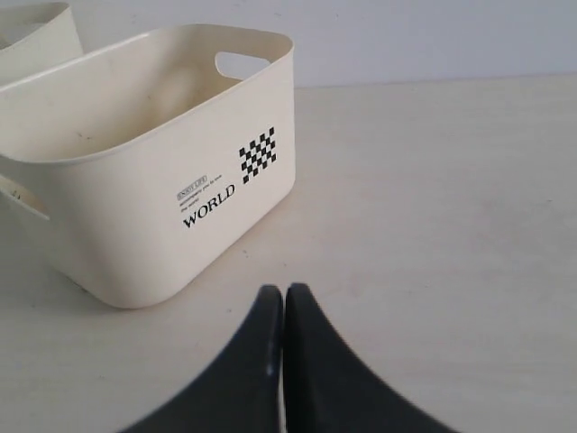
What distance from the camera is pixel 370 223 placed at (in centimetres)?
40.4

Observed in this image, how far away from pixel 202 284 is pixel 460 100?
42.0 cm

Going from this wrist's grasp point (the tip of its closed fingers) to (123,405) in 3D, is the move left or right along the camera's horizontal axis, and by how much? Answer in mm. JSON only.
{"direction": "left", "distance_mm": 103}

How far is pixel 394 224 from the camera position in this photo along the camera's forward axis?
401mm

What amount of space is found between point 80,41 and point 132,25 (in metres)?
0.09

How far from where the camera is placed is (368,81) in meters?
0.65

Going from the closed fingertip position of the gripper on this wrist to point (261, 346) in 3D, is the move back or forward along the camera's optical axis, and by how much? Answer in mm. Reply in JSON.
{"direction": "back", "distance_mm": 36}

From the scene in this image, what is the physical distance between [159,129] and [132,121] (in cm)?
21.3

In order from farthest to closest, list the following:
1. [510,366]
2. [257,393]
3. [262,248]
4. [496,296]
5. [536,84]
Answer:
[536,84], [262,248], [496,296], [510,366], [257,393]

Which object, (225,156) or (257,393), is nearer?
(257,393)

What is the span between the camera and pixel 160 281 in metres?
0.33

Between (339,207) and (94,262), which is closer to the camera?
(94,262)

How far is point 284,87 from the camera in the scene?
36.2 cm

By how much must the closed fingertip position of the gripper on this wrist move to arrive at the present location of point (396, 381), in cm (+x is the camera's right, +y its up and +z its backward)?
(6.9, -8.3, -16.1)

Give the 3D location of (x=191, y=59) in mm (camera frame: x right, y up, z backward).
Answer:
(-105, 152, -489)

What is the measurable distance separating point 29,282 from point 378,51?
1.646ft

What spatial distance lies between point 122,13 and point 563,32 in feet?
1.94

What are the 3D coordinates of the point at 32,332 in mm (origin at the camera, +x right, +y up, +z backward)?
(-193, -102, -340)

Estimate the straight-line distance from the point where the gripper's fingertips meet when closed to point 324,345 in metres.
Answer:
0.04

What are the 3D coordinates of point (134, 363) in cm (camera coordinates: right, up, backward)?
(-10.5, -11.4, -31.0)

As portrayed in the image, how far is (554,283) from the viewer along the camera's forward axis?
0.33 m

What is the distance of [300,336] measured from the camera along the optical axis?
0.290 feet

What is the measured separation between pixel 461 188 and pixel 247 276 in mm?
225

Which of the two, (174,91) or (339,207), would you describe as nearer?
(339,207)

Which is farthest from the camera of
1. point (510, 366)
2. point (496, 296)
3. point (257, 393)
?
point (496, 296)

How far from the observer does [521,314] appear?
1.024ft

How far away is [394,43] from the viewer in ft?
2.00
